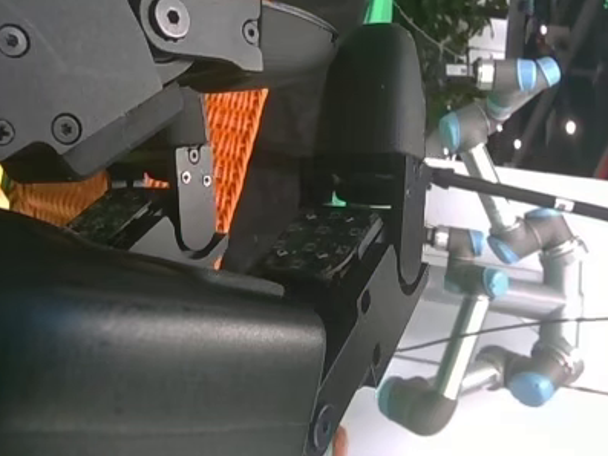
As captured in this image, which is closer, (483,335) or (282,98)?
(282,98)

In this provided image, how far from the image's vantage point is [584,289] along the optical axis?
70.46 inches

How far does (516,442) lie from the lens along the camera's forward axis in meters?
1.90

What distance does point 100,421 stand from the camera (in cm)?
8.0

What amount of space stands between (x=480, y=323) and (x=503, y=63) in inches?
25.57

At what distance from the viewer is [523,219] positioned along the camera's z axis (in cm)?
179.0

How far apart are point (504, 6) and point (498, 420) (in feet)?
12.34

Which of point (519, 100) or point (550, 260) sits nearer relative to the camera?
point (519, 100)

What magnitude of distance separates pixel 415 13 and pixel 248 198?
3.80 meters

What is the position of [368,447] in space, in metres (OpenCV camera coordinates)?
(0.207, 0.699, 1.959)

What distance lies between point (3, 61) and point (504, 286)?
1522 millimetres

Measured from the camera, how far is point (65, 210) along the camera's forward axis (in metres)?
0.32

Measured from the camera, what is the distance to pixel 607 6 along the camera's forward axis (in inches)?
208.52

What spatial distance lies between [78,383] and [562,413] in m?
2.07

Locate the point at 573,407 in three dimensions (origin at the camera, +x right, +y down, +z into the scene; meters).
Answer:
(0.849, 0.565, 1.883)

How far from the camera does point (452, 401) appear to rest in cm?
148.6

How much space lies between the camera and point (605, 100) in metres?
5.37

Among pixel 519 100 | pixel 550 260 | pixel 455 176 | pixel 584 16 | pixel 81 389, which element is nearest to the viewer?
pixel 81 389

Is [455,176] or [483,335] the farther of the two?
[483,335]

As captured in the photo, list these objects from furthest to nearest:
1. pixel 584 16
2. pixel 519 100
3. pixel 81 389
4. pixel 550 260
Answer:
pixel 584 16 → pixel 550 260 → pixel 519 100 → pixel 81 389

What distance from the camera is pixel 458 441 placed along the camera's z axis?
1.92 m

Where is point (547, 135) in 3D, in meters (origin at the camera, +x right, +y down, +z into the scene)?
(2.309, -0.878, 5.491)

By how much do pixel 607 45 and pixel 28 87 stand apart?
244.72 inches
